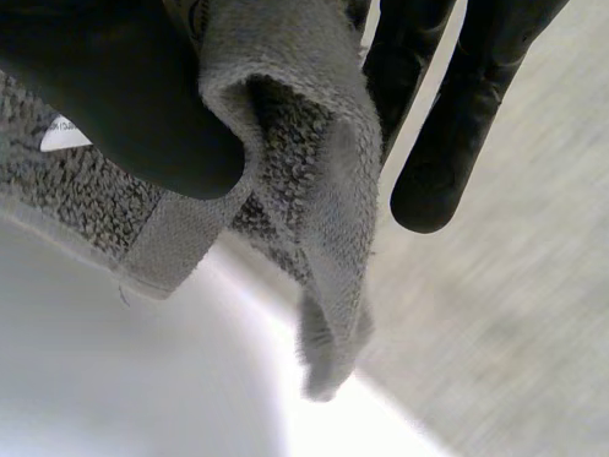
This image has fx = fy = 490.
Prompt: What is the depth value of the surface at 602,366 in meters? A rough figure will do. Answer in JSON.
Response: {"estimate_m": 0.52}

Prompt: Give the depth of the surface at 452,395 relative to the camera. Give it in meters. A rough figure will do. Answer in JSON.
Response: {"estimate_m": 0.58}

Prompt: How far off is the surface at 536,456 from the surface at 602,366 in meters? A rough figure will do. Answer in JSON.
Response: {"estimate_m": 0.12}

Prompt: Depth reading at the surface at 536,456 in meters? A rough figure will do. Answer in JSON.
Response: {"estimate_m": 0.55}

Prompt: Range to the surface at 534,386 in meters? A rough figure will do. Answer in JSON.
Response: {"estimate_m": 0.55}

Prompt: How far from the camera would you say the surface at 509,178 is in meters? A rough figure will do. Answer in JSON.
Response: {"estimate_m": 0.54}

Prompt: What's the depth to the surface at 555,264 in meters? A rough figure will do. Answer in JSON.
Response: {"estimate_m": 0.53}

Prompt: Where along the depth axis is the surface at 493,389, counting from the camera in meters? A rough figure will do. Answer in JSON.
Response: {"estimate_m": 0.56}

